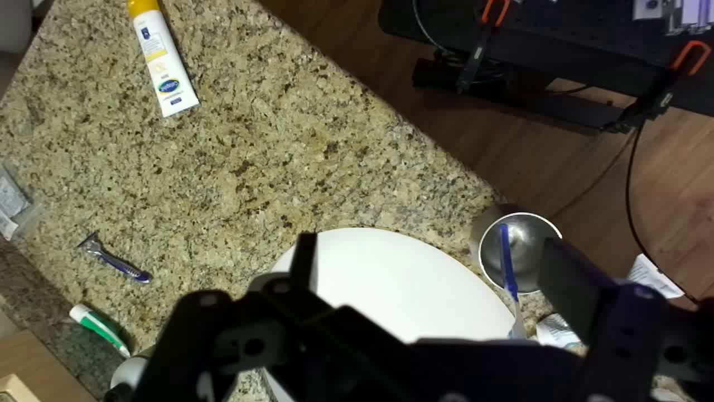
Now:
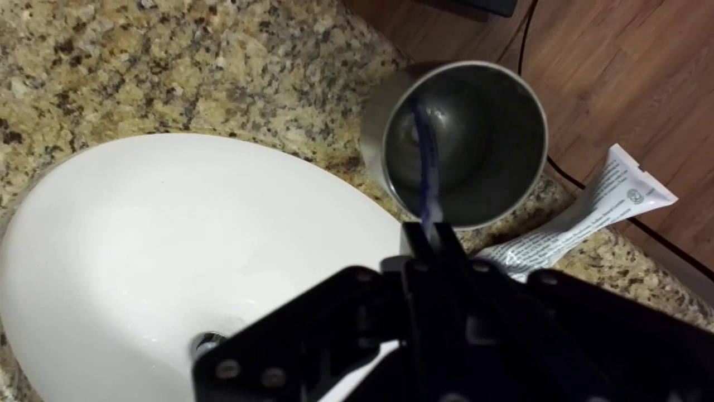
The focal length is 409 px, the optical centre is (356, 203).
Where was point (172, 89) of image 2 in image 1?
[368, 205]
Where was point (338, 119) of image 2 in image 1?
[457, 226]
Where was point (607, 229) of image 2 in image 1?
hidden
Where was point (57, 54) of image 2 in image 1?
[316, 186]
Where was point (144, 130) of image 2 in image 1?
[351, 225]
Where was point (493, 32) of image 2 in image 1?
[602, 144]
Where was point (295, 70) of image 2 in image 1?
[434, 198]
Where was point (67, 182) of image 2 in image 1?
hidden
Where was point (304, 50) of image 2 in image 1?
[440, 189]
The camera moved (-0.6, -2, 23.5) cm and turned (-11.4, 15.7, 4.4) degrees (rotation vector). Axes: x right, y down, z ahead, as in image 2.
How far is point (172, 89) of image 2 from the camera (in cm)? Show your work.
In image 1: (368, 205)
Lens distortion: small
Without the rotation = (368, 205) rotated by (11.4, -15.7, -4.4) degrees = (250, 124)
Disparity in x = 250 - 172 = 78 px
Pixels from centre = 250 - 356 = -106 px
Depth = (focal length * move right - pixels from centre * move ahead) / disparity = (409 * (-0.6) - (-106) * 23.5) / 78 = (-245.4 - (-2491)) / 78 = 2245.6 / 78 = 28.8 cm
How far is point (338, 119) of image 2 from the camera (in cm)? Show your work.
In image 1: (457, 226)
Lens distortion: small
Without the rotation = (457, 226) rotated by (11.4, -15.7, -4.4) degrees = (341, 141)
Disparity in y = 141 - 119 = 22 px
Pixels from centre = 141 - 203 = -62 px
Depth = (focal length * move down - pixels from centre * move ahead) / disparity = (409 * (-2) - (-62) * 23.5) / 22 = (-818 - (-1457)) / 22 = 639 / 22 = 29.0 cm
